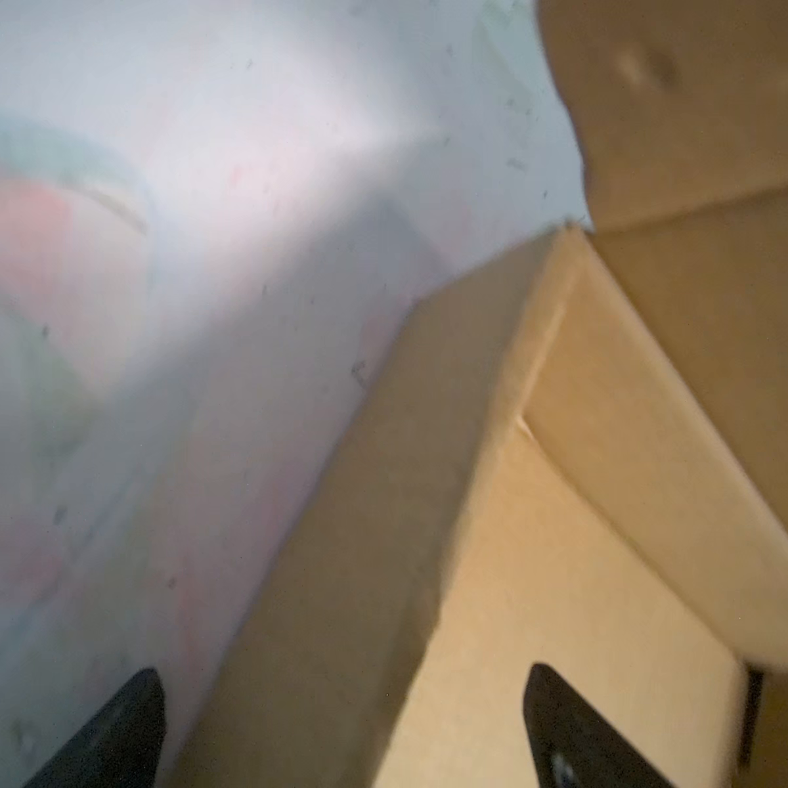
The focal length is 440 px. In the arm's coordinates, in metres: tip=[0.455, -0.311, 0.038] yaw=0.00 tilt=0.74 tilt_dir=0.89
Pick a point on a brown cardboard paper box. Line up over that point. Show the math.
Brown cardboard paper box: at (770, 373)
Going straight down, the gripper lands at: (292, 651)
Error right in the picture ≈ 0.068 m
Error up in the picture ≈ 0.060 m
Picture right, in the arm's axes = (cos(yaw), sin(yaw)) = (cos(0.00), sin(0.00)) = (1.000, 0.000)
Picture up, in the arm's axes = (-sin(yaw), cos(yaw)) = (0.000, 1.000)
Move = error right × picture right + error up × picture up = 0.068 × (1.000, 0.000) + 0.060 × (0.000, 1.000) = (0.068, 0.060) m
Target = tip + move = (0.455, -0.311) + (0.068, 0.060) = (0.523, -0.251) m
Length of the move = √(0.068² + 0.060²) = 0.091 m
Lined up already (within 0.02 m)? 0.091 ≥ 0.02, so no
